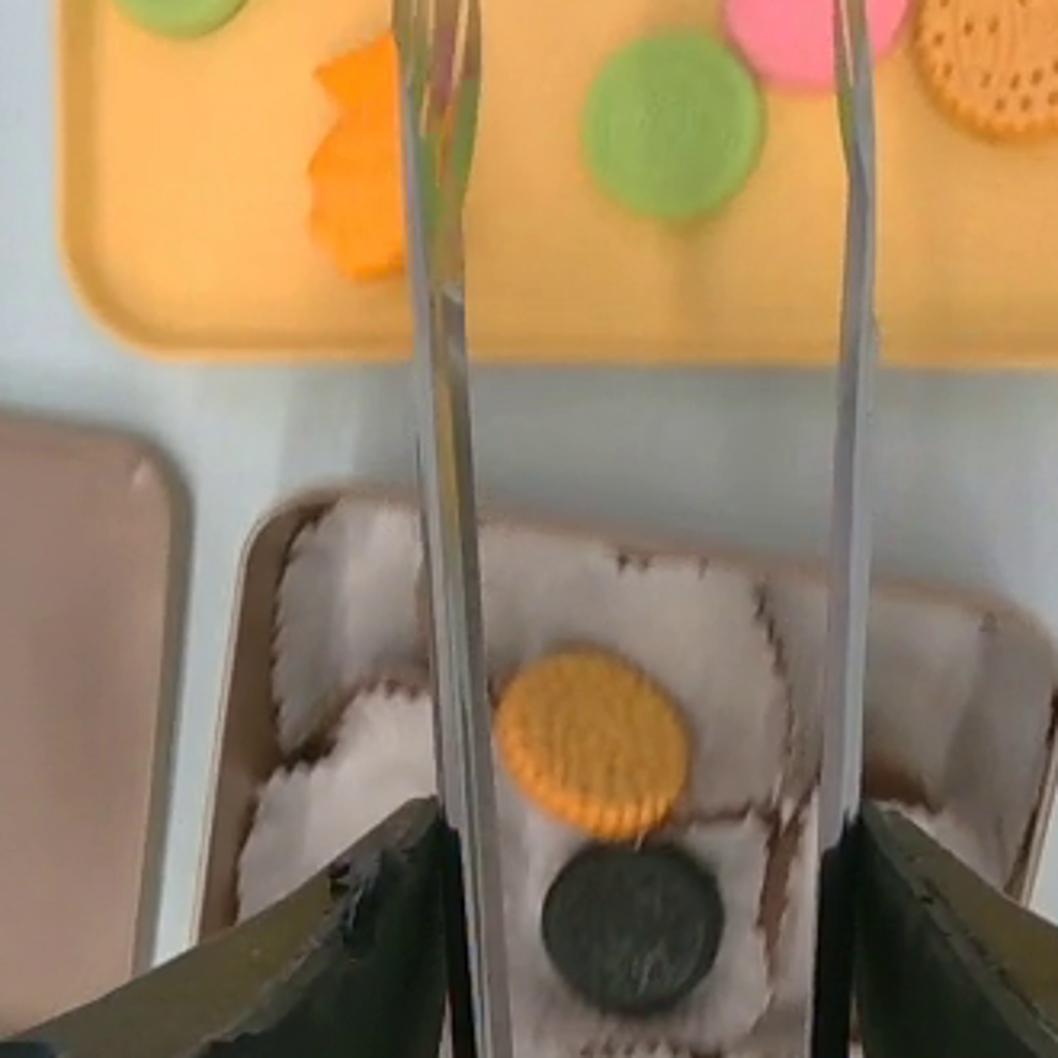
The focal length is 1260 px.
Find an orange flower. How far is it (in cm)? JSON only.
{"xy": [360, 177], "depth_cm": 30.4}
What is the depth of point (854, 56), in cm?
29.2
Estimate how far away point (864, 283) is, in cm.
29.9
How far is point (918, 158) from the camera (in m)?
0.296
